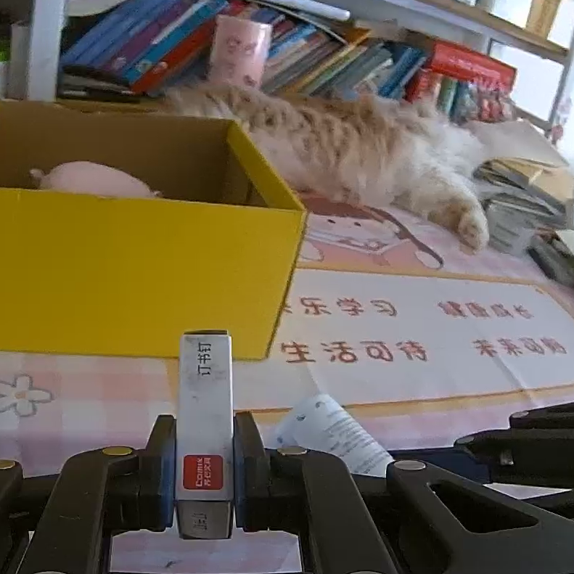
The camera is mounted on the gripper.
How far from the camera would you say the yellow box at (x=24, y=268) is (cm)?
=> 31.0 centimeters
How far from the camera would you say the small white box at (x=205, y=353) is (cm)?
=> 14.9 centimeters
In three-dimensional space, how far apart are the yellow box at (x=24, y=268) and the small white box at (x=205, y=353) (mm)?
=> 197 millimeters
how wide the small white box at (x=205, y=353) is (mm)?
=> 13 millimeters
